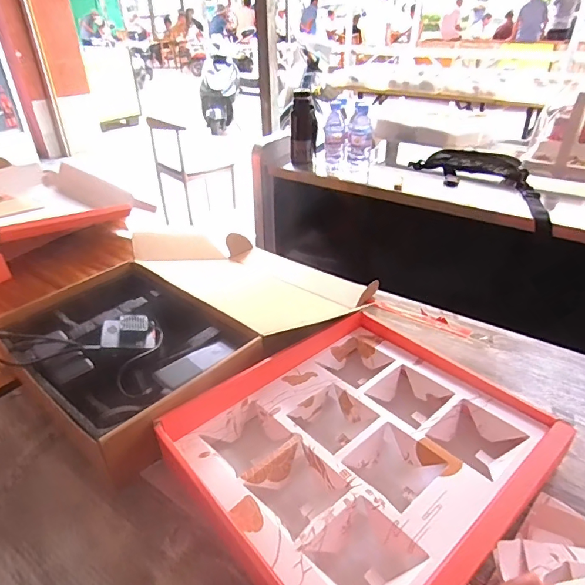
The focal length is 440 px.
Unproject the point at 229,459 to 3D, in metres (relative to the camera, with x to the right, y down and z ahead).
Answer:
(-0.080, 0.214, 0.568)

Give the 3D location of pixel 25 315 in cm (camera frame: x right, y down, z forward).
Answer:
(-44.7, 3.9, 74.2)

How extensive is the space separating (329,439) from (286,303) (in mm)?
379

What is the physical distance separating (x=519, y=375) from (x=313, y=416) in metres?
0.332

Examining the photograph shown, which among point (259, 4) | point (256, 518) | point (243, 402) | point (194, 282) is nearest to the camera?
point (256, 518)

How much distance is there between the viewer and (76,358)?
665mm

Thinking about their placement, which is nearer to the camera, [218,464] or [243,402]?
[218,464]

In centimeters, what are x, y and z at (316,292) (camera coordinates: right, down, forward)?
(5.0, -0.1, 92.4)

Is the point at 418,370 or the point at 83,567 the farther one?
the point at 418,370

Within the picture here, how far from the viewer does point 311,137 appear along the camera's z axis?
4.421 ft

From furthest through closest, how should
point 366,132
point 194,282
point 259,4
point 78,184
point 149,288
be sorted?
1. point 259,4
2. point 78,184
3. point 366,132
4. point 194,282
5. point 149,288

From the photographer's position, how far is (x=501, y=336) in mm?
772

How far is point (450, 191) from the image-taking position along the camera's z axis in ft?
3.962

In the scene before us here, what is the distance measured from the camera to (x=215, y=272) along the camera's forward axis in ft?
3.187

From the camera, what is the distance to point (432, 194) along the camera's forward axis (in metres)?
1.215

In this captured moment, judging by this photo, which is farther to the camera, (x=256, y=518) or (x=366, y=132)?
(x=366, y=132)

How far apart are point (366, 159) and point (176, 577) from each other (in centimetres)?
112.4

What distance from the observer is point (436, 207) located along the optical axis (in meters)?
1.124

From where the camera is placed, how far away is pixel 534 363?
707 millimetres

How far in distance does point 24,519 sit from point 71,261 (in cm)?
68.5

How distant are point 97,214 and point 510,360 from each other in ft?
3.198

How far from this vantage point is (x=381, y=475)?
0.542 m

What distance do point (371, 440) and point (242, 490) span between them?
0.553 ft
